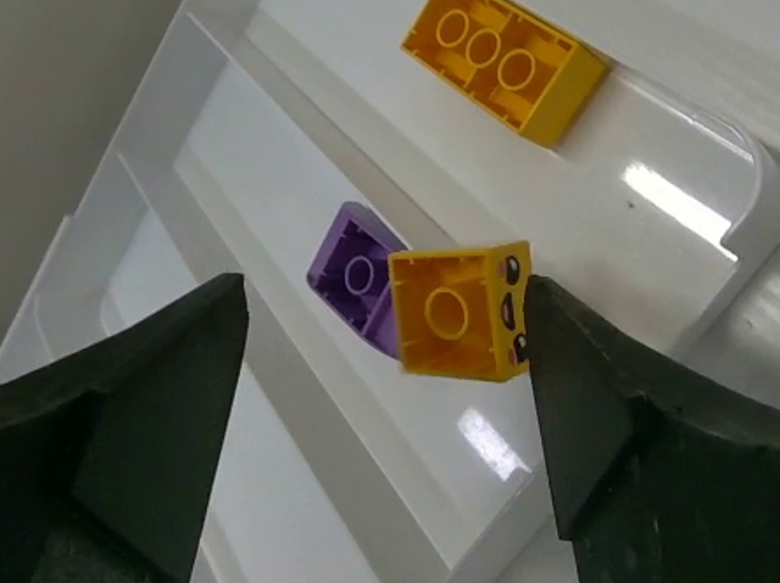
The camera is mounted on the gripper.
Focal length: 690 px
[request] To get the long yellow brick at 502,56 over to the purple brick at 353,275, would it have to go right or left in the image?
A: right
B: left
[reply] B
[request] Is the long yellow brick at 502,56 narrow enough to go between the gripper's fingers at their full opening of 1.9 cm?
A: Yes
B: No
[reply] B
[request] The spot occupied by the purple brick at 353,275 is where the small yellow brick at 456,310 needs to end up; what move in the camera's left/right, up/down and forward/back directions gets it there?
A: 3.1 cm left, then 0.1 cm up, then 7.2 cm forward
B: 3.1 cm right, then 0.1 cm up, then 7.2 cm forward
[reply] A
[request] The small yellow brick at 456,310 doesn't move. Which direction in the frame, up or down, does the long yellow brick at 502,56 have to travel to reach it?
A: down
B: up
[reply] A
